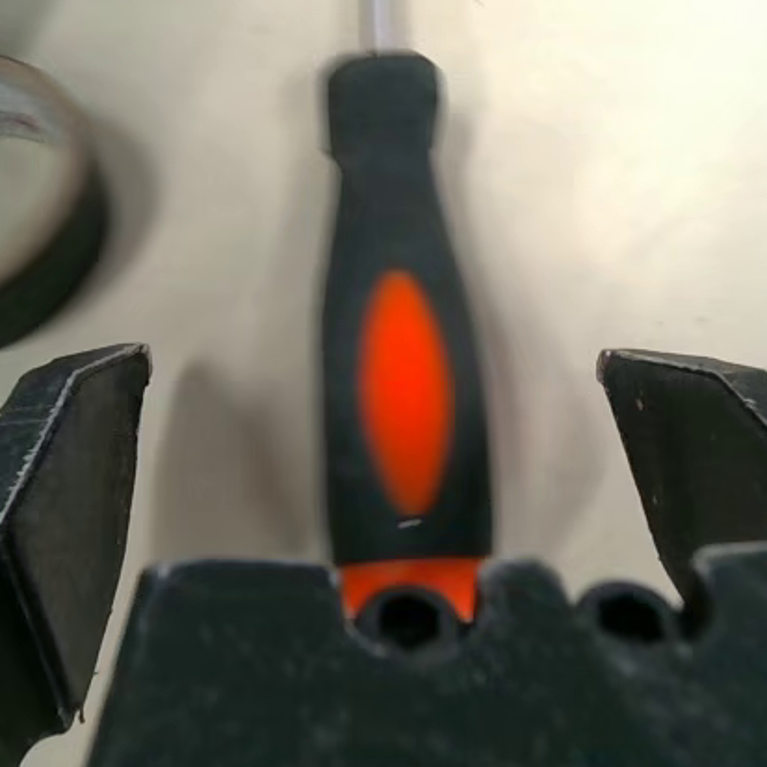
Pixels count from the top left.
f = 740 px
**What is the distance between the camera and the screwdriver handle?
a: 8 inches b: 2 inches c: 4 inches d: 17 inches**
c: 4 inches

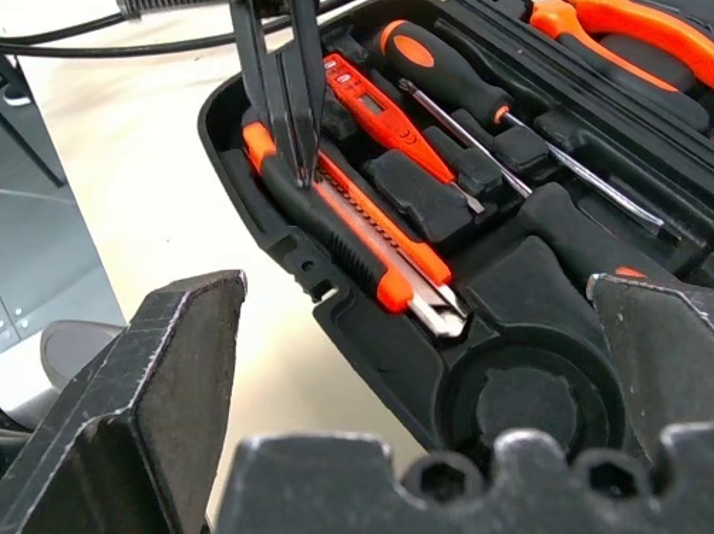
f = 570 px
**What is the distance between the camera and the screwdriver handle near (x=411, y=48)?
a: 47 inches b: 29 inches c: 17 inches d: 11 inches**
d: 11 inches

